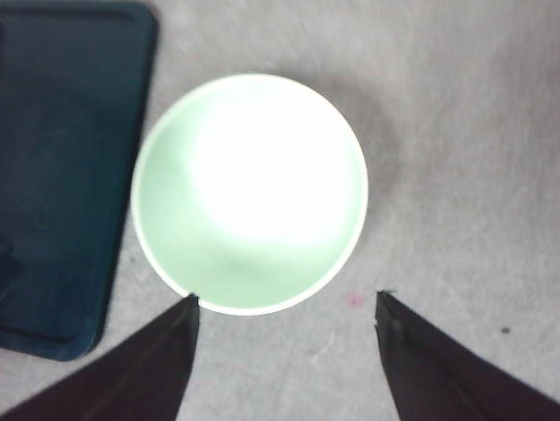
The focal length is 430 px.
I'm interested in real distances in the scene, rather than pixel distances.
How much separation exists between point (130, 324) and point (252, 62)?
0.667 feet

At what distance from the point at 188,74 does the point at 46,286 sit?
18.3 centimetres

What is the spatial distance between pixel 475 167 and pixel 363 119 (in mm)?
76

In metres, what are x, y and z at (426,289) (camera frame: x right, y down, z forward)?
(0.091, 0.049, 0.267)

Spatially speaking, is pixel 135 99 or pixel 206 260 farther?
pixel 135 99

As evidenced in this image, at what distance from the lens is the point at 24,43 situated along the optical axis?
1.099 feet

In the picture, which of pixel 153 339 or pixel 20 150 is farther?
pixel 20 150

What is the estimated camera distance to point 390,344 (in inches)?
4.26

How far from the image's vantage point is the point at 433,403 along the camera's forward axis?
8.6 centimetres

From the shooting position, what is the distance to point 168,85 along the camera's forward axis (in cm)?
31.3

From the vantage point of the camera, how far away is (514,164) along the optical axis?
0.26m

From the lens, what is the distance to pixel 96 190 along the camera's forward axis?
0.31m

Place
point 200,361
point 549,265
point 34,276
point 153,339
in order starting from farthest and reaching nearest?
point 34,276
point 200,361
point 549,265
point 153,339

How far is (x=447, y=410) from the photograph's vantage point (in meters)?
0.08

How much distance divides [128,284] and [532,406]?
28.0 cm

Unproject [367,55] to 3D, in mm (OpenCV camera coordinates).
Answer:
(59, -104, 287)

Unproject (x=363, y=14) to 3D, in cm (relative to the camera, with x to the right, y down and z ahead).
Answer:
(5.7, -13.3, 29.0)

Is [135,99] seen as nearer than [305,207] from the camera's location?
No

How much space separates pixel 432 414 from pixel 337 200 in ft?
0.58

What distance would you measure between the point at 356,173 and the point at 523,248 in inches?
4.60

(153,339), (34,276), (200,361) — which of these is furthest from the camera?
(34,276)

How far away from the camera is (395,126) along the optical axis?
279mm

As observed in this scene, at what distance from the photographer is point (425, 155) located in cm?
27.4
